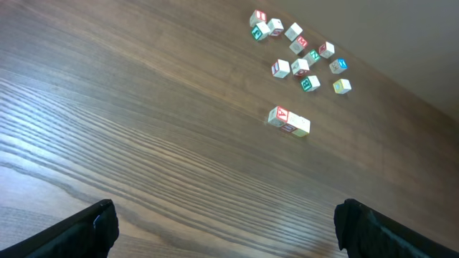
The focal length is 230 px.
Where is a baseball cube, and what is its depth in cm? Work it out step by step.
Position in the image: (281, 67)
Opposite edges: (280, 59), (280, 77)
Size in pixels = 77 - 59 = 18 px
Real size: about 4.1 cm
Depth = focal length * real size / size in pixels = 230 * 4.1 / 18 = 52.4 cm
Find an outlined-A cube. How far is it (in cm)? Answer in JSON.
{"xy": [341, 86], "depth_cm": 63.0}
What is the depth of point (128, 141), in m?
0.371
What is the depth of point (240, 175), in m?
0.434
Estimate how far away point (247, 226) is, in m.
0.405
